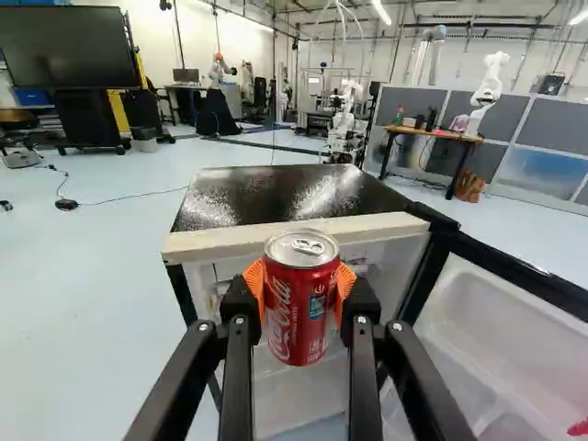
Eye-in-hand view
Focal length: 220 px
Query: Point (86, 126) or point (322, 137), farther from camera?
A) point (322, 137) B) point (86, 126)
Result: A
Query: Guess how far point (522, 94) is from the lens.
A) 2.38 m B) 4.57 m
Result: A
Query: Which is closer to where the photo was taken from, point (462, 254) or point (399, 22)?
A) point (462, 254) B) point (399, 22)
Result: A
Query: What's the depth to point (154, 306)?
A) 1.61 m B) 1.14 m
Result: B
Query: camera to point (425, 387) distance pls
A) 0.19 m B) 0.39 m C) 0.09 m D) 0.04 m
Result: C
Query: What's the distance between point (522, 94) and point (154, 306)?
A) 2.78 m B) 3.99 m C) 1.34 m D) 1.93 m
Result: B
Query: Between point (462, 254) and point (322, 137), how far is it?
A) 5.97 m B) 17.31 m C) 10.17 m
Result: A
